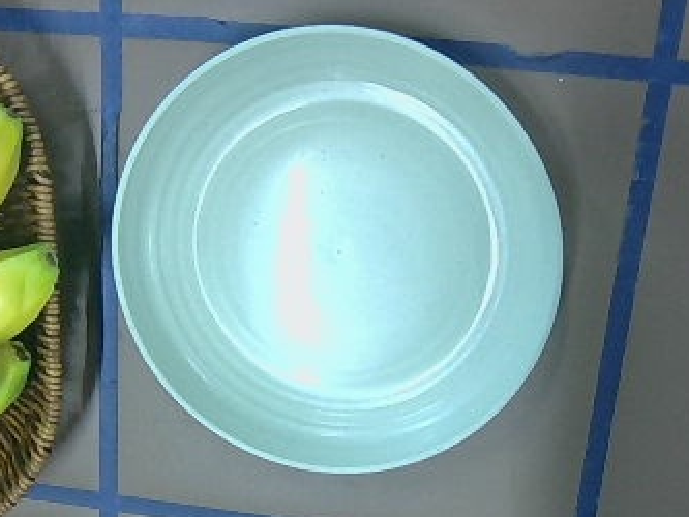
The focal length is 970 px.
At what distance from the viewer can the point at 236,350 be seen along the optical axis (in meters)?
0.448

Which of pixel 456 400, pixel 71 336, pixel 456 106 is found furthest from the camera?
pixel 71 336

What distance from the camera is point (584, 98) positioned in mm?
412

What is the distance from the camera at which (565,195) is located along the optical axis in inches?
16.61

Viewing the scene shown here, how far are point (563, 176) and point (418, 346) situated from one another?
0.323 ft

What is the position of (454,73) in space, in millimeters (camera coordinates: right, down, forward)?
(44, -74, 395)

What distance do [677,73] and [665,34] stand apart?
0.017m

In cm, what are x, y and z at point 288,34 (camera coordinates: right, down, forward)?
(-2.2, -9.0, 39.9)

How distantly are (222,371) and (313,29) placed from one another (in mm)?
159

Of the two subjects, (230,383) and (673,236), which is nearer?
(673,236)

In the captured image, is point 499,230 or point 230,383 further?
point 230,383

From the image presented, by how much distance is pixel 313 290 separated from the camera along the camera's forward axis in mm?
440

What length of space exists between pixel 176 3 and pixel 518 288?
7.59 inches

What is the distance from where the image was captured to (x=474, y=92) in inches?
15.61

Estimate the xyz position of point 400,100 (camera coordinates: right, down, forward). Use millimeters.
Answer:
(24, -66, 412)

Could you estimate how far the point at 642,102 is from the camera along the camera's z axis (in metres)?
0.409

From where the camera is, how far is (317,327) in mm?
443

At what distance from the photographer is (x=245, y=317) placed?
447mm

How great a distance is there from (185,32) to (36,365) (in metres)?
0.164

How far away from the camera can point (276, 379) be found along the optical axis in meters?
0.449

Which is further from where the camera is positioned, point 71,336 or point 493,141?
point 71,336

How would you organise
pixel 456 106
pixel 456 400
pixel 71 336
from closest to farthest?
pixel 456 106
pixel 456 400
pixel 71 336

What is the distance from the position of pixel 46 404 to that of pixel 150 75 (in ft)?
0.509
